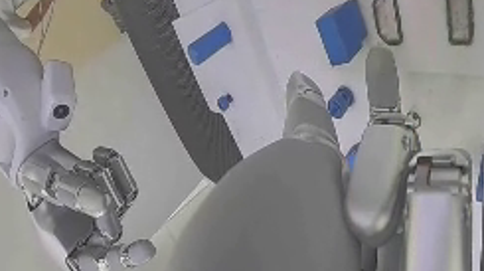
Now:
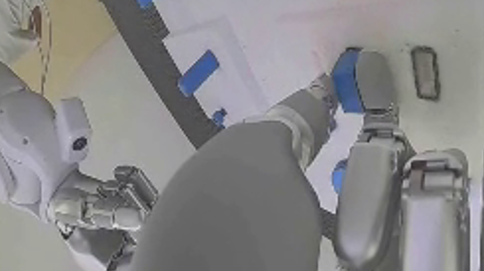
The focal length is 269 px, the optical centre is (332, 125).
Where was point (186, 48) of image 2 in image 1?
[197, 22]
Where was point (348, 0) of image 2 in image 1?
out of view
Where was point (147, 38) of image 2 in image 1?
[153, 29]
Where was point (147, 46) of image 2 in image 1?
[152, 39]
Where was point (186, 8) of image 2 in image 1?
out of view
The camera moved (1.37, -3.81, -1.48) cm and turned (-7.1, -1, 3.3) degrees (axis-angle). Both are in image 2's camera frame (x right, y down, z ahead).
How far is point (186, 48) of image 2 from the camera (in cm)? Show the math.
Match in image 1: (197, 22)
Lens distortion: too large to triangulate
Depth: about 24.9 cm
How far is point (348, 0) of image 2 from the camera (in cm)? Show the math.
Match in image 1: out of view, so can't triangulate
Depth: about 12.1 cm
